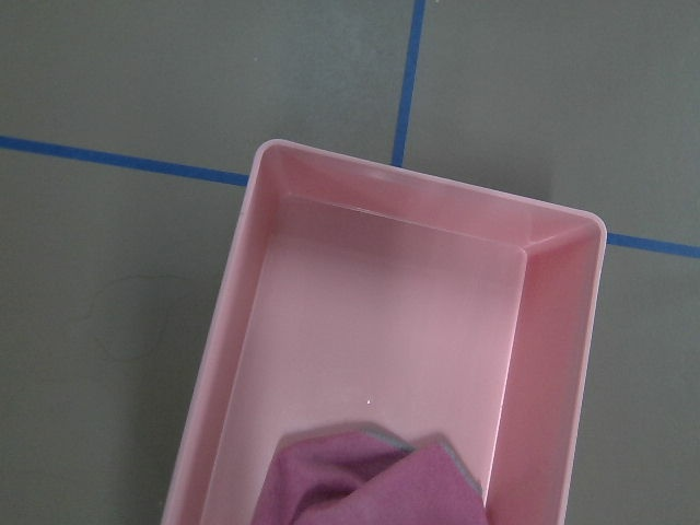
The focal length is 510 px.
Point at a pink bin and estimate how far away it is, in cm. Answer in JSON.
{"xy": [417, 305], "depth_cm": 43.2}
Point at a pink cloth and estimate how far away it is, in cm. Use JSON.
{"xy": [353, 478], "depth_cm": 40.0}
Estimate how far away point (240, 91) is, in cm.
44.2
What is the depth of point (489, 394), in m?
0.429
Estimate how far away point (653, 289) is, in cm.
45.2
